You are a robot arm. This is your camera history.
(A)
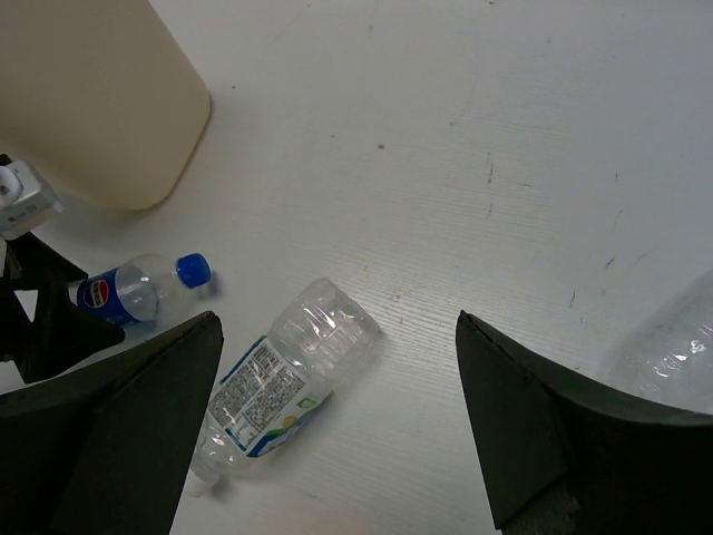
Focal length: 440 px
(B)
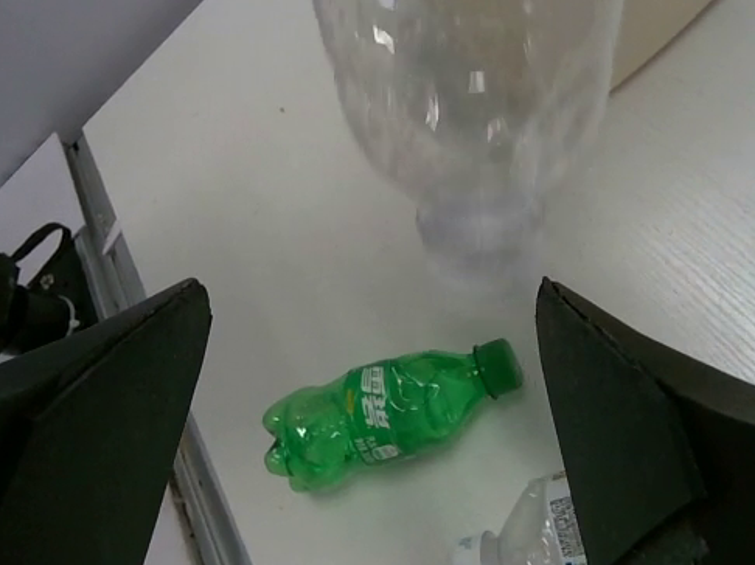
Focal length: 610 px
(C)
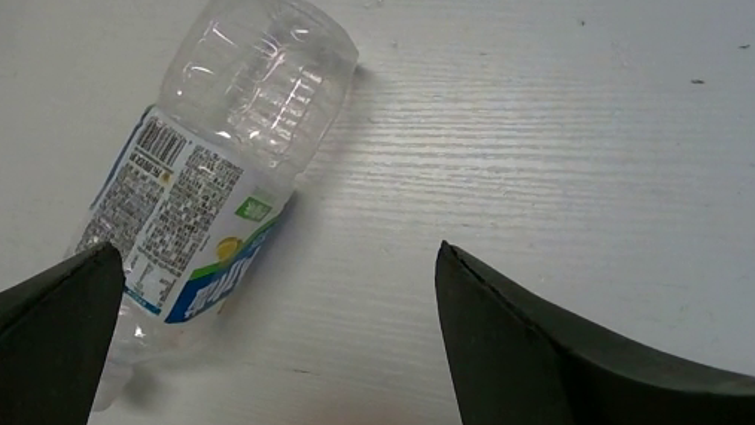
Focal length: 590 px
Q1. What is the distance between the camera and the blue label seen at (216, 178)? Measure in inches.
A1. 8.8

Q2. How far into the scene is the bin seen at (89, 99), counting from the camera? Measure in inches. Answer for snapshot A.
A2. 14.3

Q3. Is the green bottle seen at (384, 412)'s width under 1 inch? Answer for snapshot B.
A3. no

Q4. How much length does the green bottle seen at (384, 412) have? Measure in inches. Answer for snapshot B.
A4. 6.4

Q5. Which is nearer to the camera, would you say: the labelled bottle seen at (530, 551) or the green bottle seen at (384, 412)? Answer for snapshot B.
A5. labelled bottle

